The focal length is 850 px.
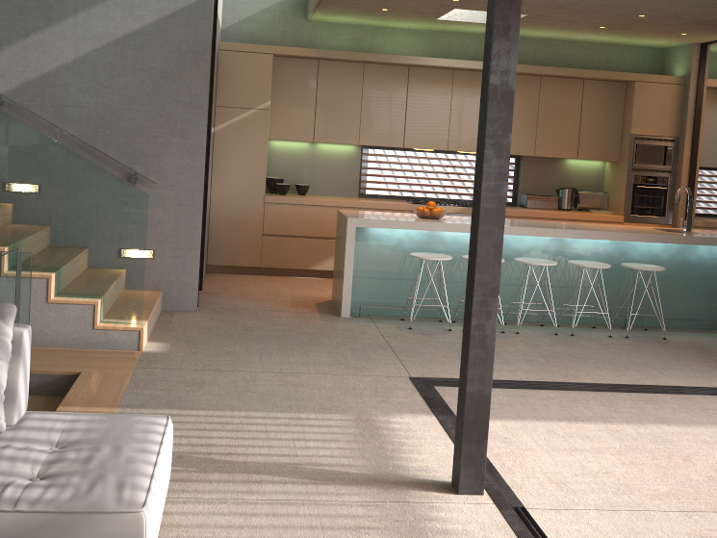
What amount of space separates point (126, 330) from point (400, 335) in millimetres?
2287

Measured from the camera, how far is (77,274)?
6001 mm

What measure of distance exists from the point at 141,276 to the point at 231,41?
4.54 metres

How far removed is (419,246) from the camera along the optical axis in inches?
309

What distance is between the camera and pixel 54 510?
105 inches

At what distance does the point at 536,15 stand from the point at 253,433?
5.64 metres

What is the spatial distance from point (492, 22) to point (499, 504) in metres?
2.16

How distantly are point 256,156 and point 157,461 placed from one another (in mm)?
6553

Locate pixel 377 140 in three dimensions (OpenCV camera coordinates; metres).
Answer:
(0.22, -1.49, 9.74)

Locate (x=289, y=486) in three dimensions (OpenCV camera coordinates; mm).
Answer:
(-318, 985, 3972)

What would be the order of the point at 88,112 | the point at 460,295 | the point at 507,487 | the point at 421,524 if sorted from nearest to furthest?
1. the point at 421,524
2. the point at 507,487
3. the point at 88,112
4. the point at 460,295

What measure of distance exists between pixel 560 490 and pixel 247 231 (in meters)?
5.88

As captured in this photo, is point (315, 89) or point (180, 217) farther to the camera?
point (315, 89)

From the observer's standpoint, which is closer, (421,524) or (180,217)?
(421,524)

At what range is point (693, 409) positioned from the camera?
5.73 metres

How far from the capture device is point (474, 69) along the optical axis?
9.68 m

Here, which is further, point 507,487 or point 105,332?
point 105,332

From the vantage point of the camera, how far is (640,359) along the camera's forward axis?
22.7ft

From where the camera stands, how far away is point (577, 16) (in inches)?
328

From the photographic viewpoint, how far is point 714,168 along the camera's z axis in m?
10.9

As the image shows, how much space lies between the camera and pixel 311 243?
960 centimetres

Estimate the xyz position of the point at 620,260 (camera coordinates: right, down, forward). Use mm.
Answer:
(2464, -90, 8126)

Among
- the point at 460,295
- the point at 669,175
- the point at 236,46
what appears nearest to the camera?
the point at 460,295
